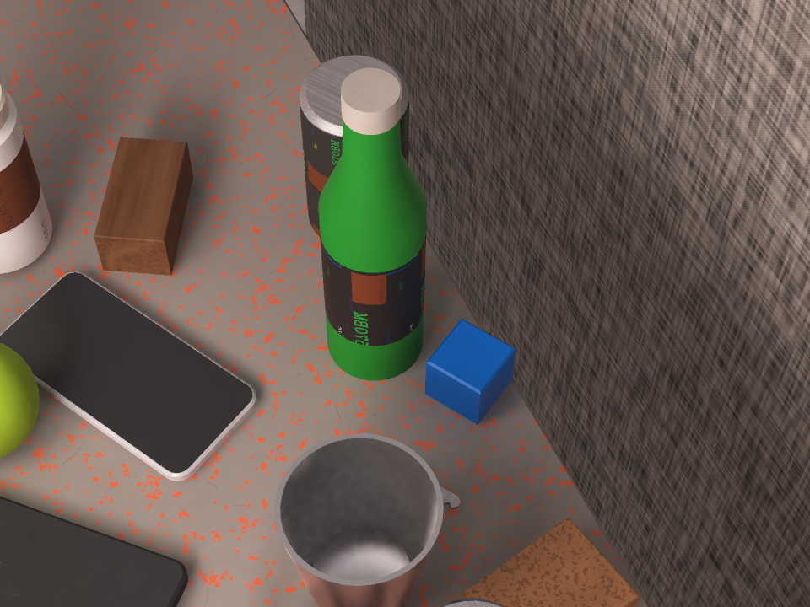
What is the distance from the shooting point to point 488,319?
1810mm

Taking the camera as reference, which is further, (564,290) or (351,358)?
(564,290)

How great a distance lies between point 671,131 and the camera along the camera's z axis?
118.2 cm

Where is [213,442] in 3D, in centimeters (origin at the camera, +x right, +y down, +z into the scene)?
(-11.4, 8.3, 88.6)

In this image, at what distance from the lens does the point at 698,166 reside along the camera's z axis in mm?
1161

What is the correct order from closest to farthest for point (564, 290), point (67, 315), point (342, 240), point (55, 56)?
point (342, 240), point (67, 315), point (55, 56), point (564, 290)

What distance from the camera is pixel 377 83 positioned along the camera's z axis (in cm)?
74.8

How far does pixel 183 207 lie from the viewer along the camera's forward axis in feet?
3.229

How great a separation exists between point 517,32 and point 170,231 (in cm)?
55.8

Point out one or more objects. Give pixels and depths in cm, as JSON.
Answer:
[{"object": "bottle", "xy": [373, 237], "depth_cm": 80.2}, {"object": "cube", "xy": [469, 371], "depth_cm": 87.9}]

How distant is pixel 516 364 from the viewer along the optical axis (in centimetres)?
176.9

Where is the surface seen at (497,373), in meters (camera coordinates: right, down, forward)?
(0.055, 0.042, 0.881)

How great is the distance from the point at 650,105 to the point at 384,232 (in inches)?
18.36

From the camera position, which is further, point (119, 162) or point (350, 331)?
point (119, 162)

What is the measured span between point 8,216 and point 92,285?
69 millimetres

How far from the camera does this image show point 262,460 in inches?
34.97

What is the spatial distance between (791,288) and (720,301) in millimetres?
117

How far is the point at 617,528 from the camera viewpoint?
64.81 inches
